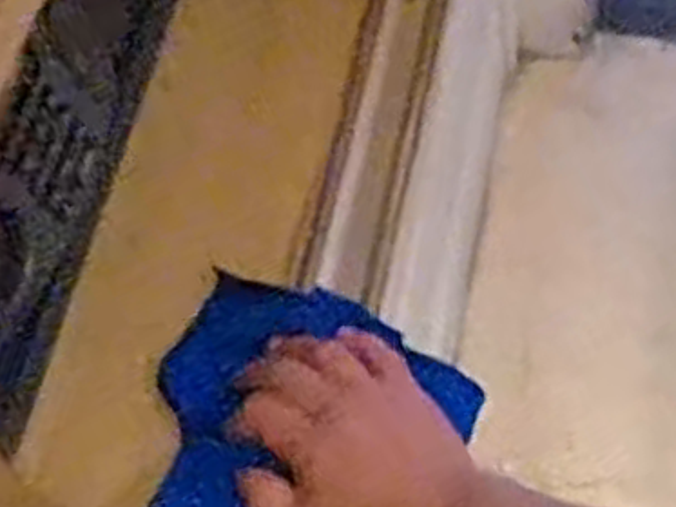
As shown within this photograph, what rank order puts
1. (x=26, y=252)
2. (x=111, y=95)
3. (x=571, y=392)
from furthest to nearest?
(x=571, y=392), (x=111, y=95), (x=26, y=252)

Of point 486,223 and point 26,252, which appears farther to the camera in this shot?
point 486,223

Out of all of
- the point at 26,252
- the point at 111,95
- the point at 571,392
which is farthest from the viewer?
the point at 571,392

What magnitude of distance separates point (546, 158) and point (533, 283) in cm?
10.1

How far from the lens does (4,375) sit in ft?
1.975

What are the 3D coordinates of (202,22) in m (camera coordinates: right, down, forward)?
(-0.083, -0.147, 0.792)

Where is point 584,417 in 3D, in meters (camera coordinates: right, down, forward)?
(0.159, 0.107, 0.742)

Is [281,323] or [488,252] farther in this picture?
[488,252]

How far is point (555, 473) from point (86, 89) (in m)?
0.353

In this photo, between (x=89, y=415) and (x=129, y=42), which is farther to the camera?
(x=129, y=42)

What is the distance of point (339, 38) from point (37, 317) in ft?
0.972

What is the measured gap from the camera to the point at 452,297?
74.2cm

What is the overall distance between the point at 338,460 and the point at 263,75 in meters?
0.337

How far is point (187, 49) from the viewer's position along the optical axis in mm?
793

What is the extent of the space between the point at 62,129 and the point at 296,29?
0.224m

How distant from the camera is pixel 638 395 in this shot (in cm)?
74.2

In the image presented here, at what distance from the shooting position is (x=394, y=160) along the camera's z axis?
0.707m

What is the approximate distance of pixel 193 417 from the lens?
0.630 m

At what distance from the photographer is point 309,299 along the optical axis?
0.643 metres

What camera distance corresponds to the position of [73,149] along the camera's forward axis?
64.5cm

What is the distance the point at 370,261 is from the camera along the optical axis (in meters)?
0.675

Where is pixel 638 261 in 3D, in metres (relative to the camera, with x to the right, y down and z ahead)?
(0.208, 0.005, 0.791)
